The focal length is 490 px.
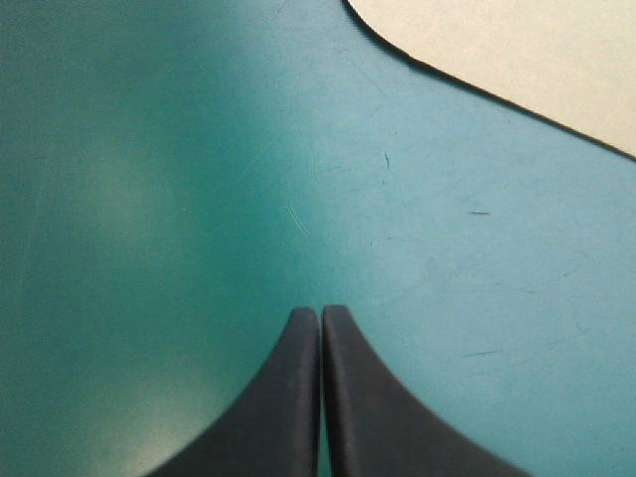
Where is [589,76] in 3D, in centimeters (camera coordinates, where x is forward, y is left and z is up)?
(25.3, -14.0, 7.0)

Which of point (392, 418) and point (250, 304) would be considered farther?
point (250, 304)

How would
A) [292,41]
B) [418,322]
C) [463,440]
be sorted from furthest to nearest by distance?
[292,41], [418,322], [463,440]

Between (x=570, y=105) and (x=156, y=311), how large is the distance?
23.0cm

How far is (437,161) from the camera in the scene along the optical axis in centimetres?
25.0

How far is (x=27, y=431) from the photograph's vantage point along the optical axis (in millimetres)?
229

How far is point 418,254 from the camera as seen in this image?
0.235 metres

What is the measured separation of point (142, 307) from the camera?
24.3cm

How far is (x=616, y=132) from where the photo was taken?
0.241 m

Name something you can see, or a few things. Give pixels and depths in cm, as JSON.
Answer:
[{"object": "box", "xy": [538, 49], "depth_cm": 26.2}]

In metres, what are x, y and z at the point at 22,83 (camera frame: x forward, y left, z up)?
(0.300, 0.176, 0.078)

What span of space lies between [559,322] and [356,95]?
0.491 feet

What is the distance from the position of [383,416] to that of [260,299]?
168 millimetres

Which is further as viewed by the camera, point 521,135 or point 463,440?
point 521,135

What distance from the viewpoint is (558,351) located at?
213 millimetres

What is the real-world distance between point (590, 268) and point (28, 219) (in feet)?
0.927

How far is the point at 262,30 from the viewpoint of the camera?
290 mm

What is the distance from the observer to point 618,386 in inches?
8.10
